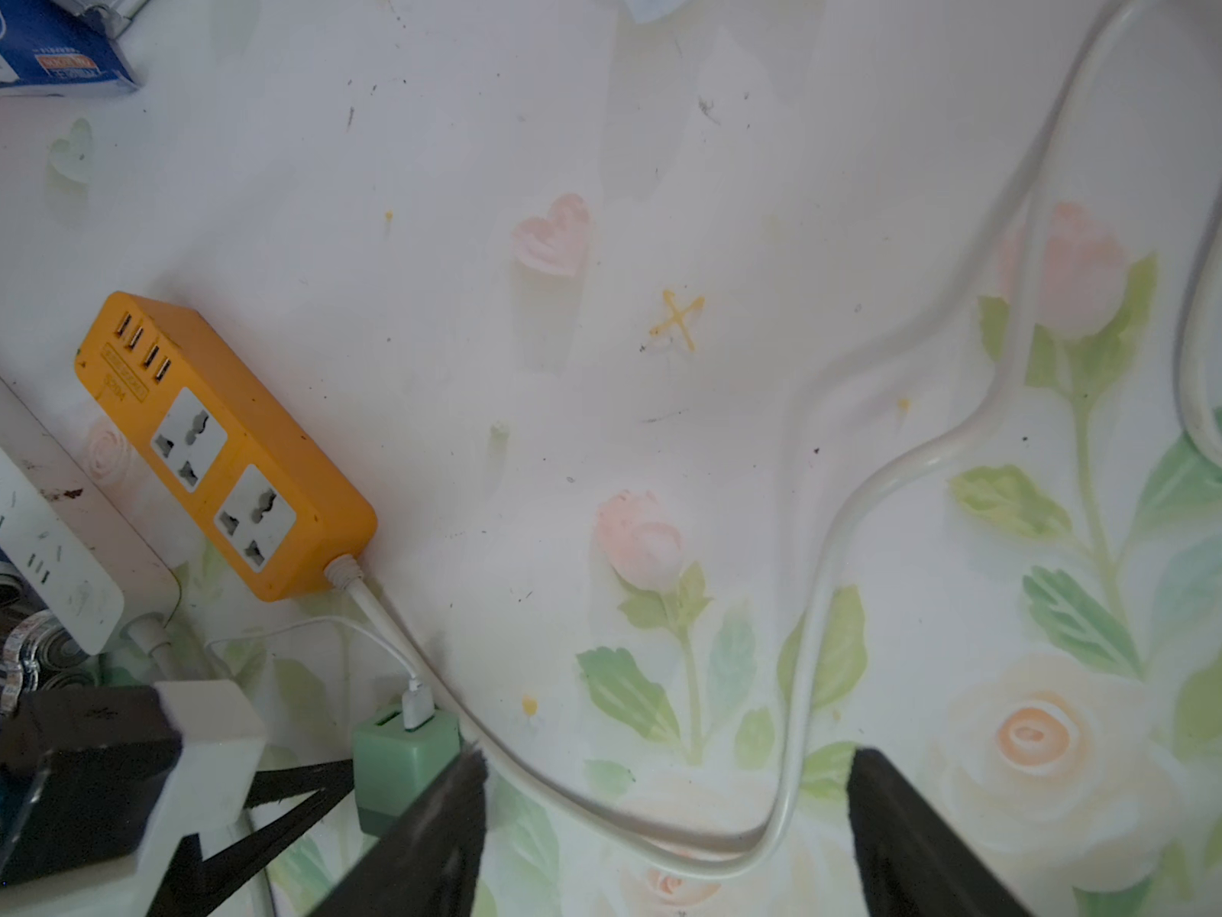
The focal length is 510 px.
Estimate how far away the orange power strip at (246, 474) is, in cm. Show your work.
Real size: about 16.5 cm
Edges: (100, 311), (326, 564)
Apparent size = sqrt((326 - 100)^2 + (564 - 311)^2) = 339 px
Depth = focal length * real size / apparent size = 510 * 16.5 / 339 = 24.8 cm
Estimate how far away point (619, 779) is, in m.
0.229
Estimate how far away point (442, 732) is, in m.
0.225
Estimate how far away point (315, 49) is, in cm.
25.6
